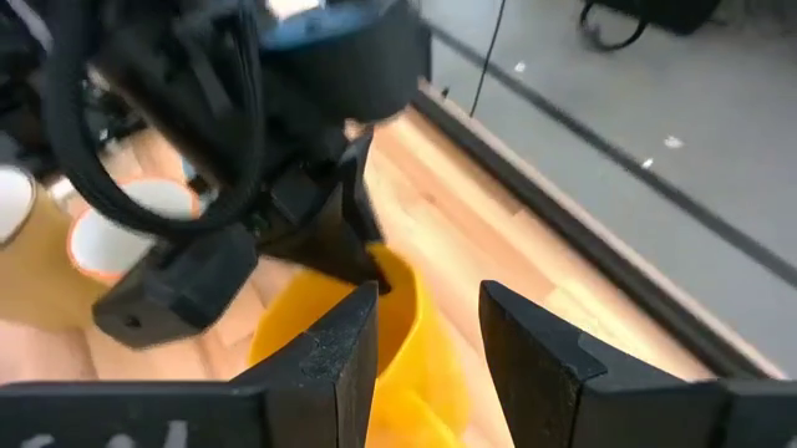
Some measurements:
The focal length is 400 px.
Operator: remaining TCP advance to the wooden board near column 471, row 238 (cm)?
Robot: 25.5 centimeters
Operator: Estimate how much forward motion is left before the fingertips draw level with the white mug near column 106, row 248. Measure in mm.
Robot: 146 millimeters
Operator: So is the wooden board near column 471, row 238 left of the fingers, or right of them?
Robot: right
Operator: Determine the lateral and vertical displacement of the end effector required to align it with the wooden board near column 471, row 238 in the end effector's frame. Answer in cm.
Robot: 5.9 centimeters to the right / 8.7 centimeters down
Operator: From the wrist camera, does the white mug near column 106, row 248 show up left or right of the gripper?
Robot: left
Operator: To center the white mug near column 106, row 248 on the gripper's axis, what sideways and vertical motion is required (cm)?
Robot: 20.2 centimeters to the left / 5.0 centimeters down
